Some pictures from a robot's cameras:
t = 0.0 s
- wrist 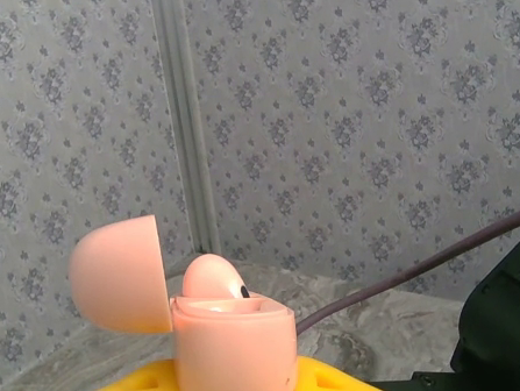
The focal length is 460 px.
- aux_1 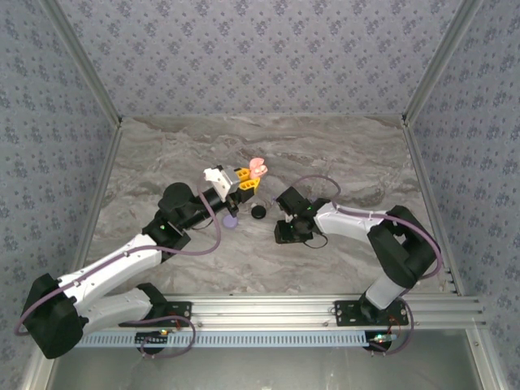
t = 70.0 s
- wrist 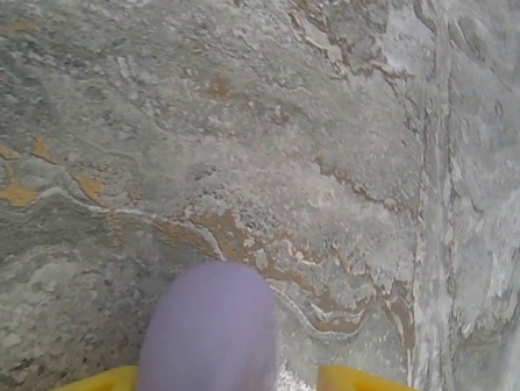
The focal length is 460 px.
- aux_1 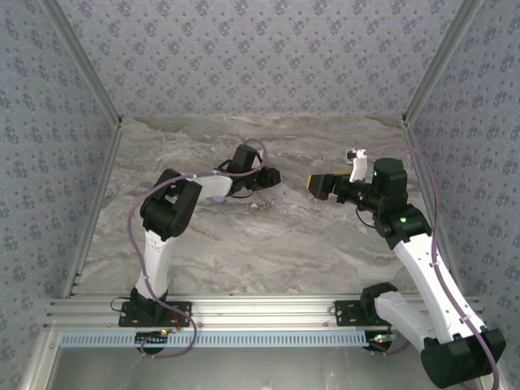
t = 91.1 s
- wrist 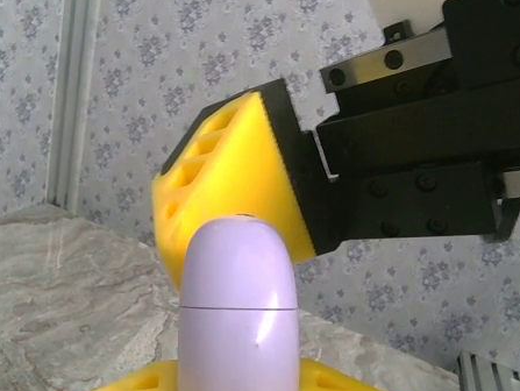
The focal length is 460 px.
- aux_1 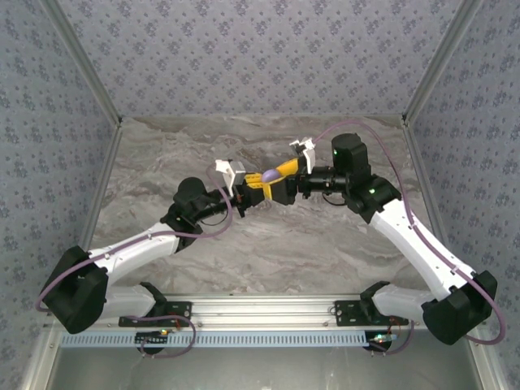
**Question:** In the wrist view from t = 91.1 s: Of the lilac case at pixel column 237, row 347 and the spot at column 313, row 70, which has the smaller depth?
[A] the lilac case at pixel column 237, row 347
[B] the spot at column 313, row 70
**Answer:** [A] the lilac case at pixel column 237, row 347

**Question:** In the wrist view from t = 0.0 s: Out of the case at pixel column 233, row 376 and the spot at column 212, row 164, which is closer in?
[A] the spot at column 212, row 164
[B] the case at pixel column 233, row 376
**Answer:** [B] the case at pixel column 233, row 376

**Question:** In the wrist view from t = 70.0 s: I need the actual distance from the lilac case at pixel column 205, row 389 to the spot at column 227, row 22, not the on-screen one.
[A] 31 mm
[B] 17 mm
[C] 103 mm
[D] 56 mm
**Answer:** [C] 103 mm

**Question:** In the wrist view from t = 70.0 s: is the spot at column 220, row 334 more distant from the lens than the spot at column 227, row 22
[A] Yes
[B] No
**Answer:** [B] No

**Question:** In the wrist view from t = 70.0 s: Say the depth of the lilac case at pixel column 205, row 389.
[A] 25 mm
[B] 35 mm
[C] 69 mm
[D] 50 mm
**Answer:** [C] 69 mm

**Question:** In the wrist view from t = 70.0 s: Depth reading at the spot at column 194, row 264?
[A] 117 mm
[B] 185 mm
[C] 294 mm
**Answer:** [A] 117 mm

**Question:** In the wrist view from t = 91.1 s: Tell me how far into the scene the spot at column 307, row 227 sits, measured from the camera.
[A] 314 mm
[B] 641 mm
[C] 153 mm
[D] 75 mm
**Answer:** [C] 153 mm

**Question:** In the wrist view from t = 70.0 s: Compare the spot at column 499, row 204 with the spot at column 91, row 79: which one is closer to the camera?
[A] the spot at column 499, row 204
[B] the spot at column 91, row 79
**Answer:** [B] the spot at column 91, row 79

